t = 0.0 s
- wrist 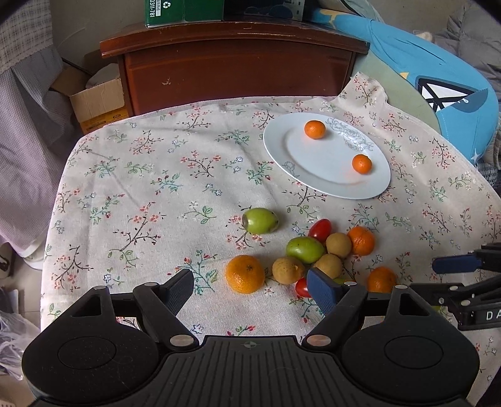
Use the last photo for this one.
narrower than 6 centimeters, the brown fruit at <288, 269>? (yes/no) yes
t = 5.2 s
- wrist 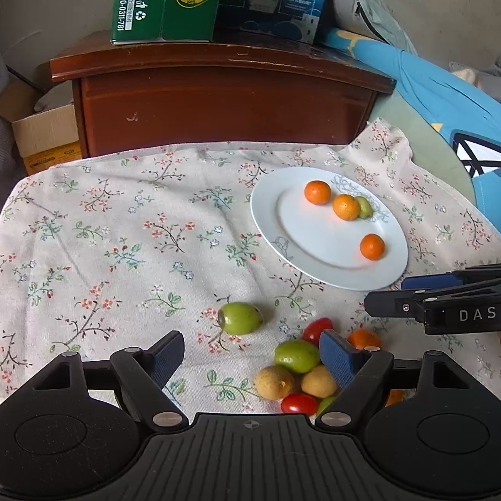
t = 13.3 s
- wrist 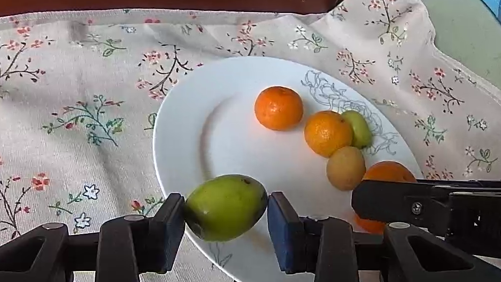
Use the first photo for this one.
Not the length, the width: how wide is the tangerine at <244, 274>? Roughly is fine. about 3 centimeters
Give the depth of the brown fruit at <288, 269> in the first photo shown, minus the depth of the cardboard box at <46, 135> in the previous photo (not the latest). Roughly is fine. -16 centimeters
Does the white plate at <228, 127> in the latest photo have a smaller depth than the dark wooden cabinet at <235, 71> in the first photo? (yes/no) yes
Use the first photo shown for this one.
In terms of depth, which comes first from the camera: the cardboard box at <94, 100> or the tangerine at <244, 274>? the tangerine
